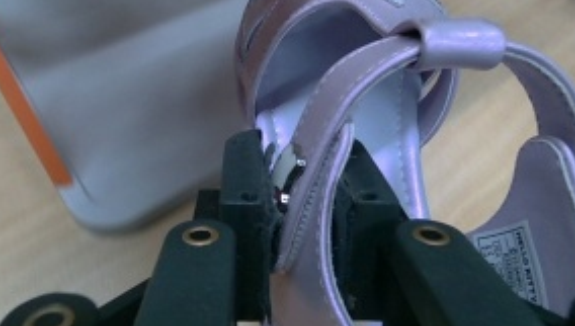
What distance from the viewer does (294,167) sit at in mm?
86

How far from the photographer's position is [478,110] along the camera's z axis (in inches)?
10.25

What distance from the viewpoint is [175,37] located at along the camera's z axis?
245 mm

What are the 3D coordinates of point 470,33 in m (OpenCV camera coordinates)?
(0.033, -0.023, 0.081)

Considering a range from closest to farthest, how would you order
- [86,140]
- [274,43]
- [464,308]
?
[464,308]
[274,43]
[86,140]

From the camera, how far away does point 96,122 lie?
0.204 metres

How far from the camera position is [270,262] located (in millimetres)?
84

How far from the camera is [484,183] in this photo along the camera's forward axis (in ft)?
0.762

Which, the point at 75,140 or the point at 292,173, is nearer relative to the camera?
the point at 292,173

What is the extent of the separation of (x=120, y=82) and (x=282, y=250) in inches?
6.76

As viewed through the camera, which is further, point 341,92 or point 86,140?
point 86,140

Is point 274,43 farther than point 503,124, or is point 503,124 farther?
point 503,124

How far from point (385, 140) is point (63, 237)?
0.142 meters

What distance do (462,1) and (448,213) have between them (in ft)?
0.590

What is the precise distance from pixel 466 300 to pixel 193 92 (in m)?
0.190

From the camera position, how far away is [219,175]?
19.8cm

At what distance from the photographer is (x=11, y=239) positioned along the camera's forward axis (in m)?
0.176

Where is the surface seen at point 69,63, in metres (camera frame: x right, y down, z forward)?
(-0.117, -0.053, 0.222)

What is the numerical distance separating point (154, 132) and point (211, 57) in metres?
0.060

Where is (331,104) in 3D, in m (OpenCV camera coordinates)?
(0.008, -0.011, 0.083)

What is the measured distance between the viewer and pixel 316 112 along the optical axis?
0.282ft

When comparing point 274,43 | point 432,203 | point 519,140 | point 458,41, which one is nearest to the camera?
point 458,41
